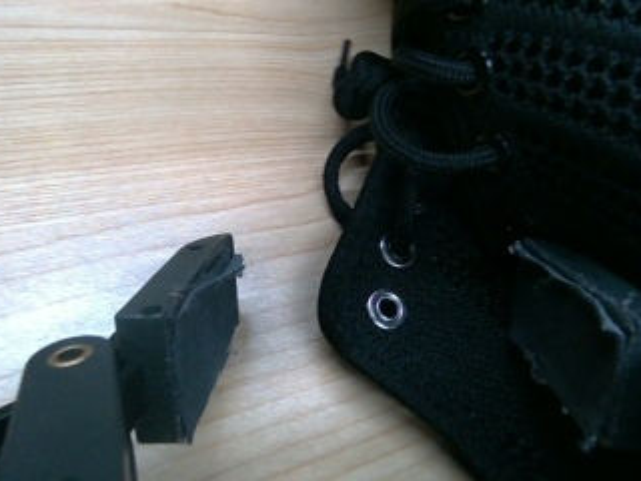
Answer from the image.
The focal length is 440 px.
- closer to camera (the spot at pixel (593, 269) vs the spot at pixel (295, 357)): the spot at pixel (593, 269)
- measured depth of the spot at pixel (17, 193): 121 mm
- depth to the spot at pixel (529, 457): 85 mm
